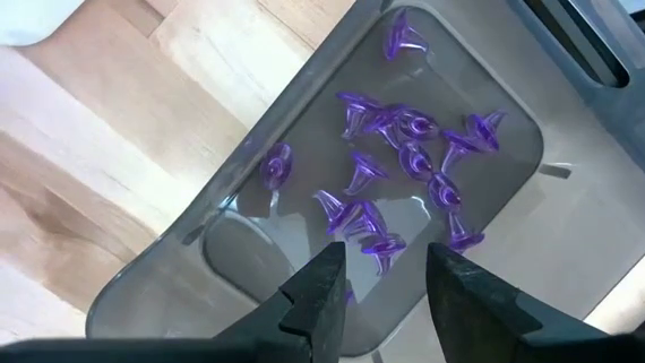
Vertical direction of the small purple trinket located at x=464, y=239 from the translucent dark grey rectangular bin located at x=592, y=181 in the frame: down
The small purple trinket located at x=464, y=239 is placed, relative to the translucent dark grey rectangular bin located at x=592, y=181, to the left in this shot.
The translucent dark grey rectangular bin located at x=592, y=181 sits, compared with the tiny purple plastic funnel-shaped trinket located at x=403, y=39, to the right in the photo.
